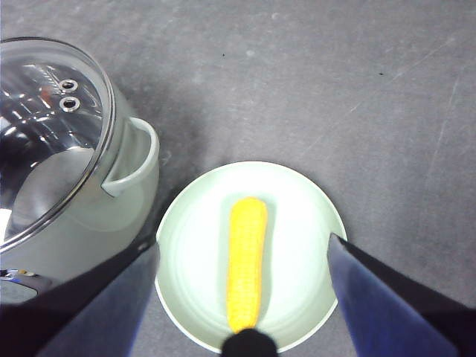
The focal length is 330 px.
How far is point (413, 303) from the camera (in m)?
0.08
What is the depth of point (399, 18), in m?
0.50
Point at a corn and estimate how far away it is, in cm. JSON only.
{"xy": [248, 217], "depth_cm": 34.5}
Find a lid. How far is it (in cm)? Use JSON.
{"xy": [55, 91], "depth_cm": 38.4}
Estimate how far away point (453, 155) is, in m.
0.39
